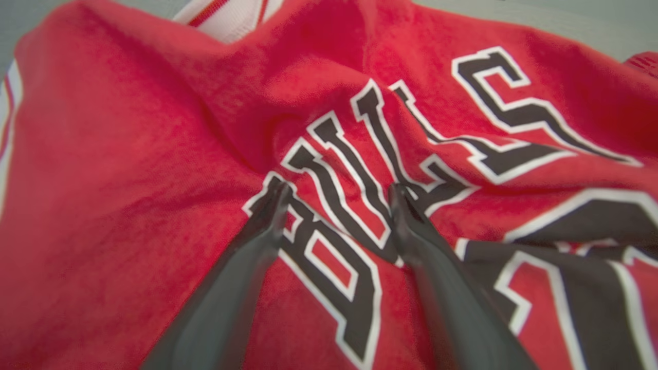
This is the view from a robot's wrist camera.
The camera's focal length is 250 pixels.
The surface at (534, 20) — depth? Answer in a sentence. It's 15.7 cm away.
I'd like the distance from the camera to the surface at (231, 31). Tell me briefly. Roughly 13.2 cm from the viewpoint.
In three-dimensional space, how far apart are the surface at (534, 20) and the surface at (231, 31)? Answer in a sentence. I'd say 19.0 cm.
